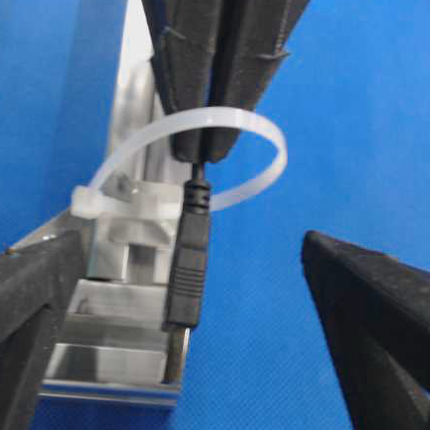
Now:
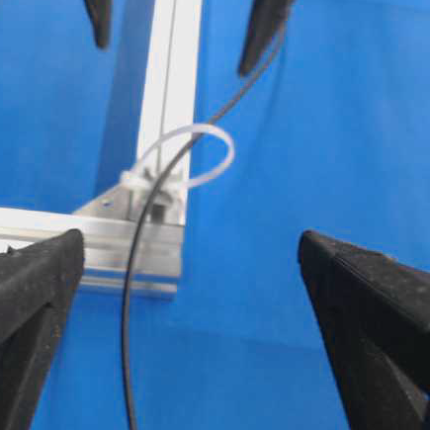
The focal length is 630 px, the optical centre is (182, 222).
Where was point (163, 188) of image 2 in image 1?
[149, 215]
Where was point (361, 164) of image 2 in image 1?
out of view
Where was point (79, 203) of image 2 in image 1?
[14, 230]
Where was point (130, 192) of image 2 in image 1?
[92, 222]
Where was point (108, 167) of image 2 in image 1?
[65, 164]
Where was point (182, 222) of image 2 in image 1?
hidden
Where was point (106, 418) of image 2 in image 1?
out of view
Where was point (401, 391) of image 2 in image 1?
on the gripper
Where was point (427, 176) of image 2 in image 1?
out of view
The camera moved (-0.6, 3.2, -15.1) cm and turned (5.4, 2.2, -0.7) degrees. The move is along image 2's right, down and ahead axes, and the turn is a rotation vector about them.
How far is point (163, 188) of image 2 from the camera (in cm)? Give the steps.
Match in image 1: (149, 215)
Lens distortion: small
Corrected for the turn = (149, 215) rotated by (-5.4, -2.2, 0.7) degrees = (124, 274)
Parallax in y = 274 - 188 = 86 px
Pixels from centre = 274 - 222 = 52 px
Depth = (focal length · move down - pixels from centre · move ahead) / parallax = (630 · 3.2 - 52 · (-15.1)) / 86 = (2016 - (-785.2)) / 86 = 2801.2 / 86 = 32.6 cm
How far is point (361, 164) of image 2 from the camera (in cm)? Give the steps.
Match in image 1: out of view, so can't triangulate
Estimated depth ≈ 39.5 cm
